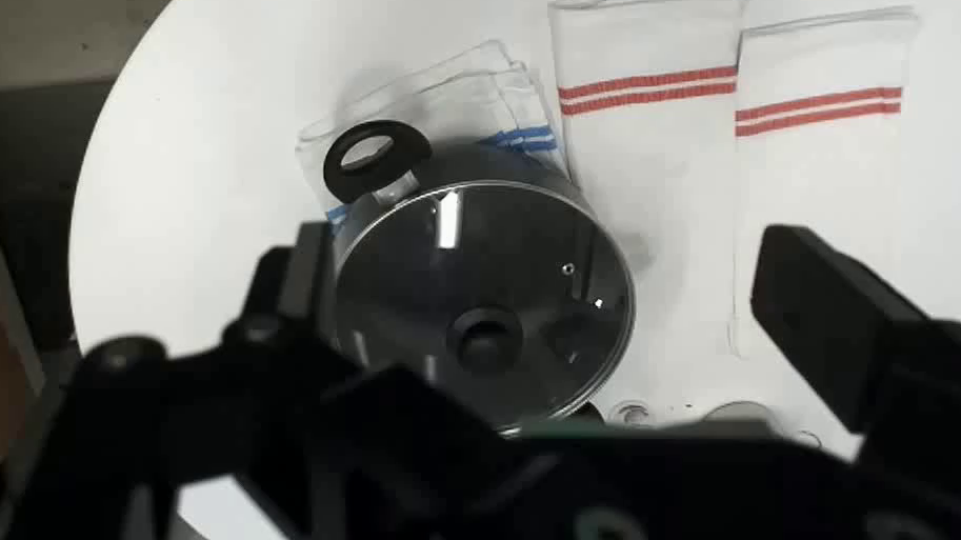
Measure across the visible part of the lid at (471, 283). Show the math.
Actual span ≈ 23.3 cm
Edges: (363, 232), (619, 354)
Apparent span = sqrt((619 - 363)^2 + (354 - 232)^2) = 284 px
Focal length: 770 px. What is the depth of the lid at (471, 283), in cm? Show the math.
Depth = focal length * actual span / apparent span = 770 * 23.3 / 284 = 63.2 cm
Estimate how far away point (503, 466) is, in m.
0.083
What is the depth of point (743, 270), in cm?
74.3
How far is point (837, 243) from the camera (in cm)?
73.4
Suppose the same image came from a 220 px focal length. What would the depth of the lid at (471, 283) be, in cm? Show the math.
Depth = focal length * actual span / apparent span = 220 * 23.3 / 284 = 18.0 cm
